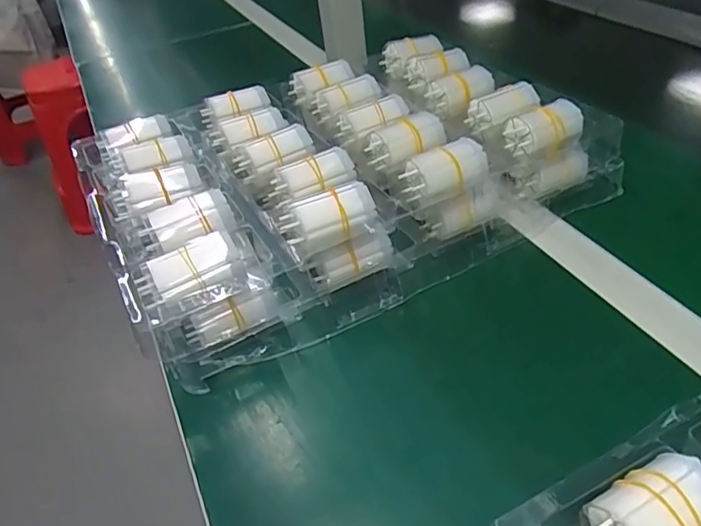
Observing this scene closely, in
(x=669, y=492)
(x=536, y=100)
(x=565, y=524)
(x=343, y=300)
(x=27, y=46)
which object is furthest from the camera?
(x=27, y=46)

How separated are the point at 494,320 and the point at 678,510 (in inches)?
8.55

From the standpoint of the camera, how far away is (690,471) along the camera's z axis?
10.08 inches

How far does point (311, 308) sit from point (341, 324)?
1.08 inches

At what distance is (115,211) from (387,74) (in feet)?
1.02

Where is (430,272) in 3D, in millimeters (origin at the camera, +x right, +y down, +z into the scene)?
(62, 8, 426)

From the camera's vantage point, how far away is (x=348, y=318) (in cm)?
40.2

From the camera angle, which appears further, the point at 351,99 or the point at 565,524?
the point at 351,99

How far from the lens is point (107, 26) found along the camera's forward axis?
1.68 m

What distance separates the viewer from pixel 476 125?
487 mm

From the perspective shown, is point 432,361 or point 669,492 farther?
point 432,361

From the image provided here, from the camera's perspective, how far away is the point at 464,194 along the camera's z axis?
16.21 inches

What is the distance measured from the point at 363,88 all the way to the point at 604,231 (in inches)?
51.92

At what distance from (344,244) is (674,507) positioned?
0.781ft

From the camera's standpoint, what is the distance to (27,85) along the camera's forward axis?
2222mm

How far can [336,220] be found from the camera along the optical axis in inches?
15.02

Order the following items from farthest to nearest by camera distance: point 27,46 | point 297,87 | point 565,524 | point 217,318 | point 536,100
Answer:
point 27,46 → point 297,87 → point 536,100 → point 217,318 → point 565,524

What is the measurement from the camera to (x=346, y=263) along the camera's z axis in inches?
16.11

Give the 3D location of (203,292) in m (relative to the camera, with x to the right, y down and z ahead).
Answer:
(-0.094, 0.019, 0.359)

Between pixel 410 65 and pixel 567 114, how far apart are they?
0.18 m

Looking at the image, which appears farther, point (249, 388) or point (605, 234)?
point (605, 234)

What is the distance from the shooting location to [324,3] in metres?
0.65

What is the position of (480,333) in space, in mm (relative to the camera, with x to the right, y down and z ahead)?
(106, 57, 448)
